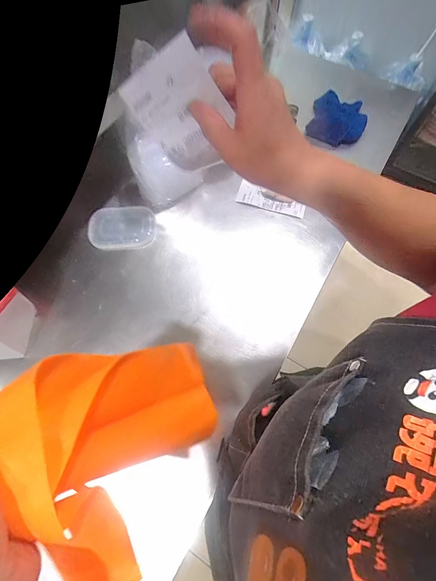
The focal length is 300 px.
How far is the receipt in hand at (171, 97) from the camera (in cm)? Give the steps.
Edge pixels: (143, 64), (219, 160)
Actual size ≈ 10.9 cm
Size in the image = √((219 - 143)² + (160 - 64)²) = 122 px
Distance = focal length × actual size / size in the image = 300 × 10.9 / 122 = 26.8 cm
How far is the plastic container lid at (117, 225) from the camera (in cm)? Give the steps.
Edge pixels: (87, 230), (157, 228)
Actual size ≈ 14.9 cm
Size in the image = √((157 - 87)² + (230 - 228)²) = 70 px
Distance = focal length × actual size / size in the image = 300 × 14.9 / 70 = 63.9 cm
